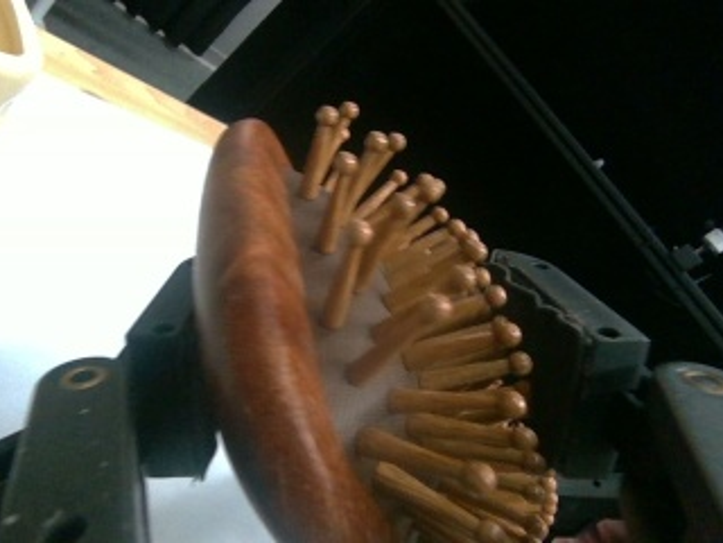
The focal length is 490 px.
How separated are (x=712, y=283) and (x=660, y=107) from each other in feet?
1.168

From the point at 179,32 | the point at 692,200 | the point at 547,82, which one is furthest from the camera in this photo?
the point at 179,32

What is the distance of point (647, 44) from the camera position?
40.71 inches

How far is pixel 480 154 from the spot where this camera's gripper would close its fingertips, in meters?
1.126

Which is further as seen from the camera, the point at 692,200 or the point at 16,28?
the point at 692,200

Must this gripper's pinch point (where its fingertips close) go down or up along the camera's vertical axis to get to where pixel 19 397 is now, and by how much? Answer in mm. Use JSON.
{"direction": "down", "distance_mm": 44}

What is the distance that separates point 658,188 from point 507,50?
450mm

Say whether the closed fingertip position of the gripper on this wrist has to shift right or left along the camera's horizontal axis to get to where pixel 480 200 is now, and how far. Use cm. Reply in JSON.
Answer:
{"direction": "right", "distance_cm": 27.1}

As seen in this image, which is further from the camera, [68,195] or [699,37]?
[699,37]

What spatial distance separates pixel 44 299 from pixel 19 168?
8.6 centimetres

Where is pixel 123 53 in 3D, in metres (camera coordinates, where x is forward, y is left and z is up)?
(1.765, 0.903, 0.828)

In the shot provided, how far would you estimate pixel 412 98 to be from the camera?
1255 millimetres

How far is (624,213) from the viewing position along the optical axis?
3.373 feet

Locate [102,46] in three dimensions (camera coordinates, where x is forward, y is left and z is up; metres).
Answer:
(1.665, 0.929, 0.810)

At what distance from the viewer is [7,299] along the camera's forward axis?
0.203 metres

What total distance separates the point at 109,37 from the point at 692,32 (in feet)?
5.925

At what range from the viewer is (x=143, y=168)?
355mm

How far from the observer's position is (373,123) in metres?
1.299

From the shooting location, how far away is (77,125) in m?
0.316

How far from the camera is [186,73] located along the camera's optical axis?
7.111ft

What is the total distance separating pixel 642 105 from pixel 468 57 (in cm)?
39.1

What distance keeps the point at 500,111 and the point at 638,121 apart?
0.273m

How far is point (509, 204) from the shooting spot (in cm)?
113.0

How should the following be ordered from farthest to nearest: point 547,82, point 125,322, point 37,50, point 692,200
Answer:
point 547,82
point 692,200
point 125,322
point 37,50

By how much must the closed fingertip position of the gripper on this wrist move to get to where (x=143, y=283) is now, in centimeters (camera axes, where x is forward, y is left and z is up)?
(17.1, 13.1, -0.1)

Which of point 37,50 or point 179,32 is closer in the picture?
point 37,50

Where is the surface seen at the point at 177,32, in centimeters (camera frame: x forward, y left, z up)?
(217.6, 85.0, 110.3)
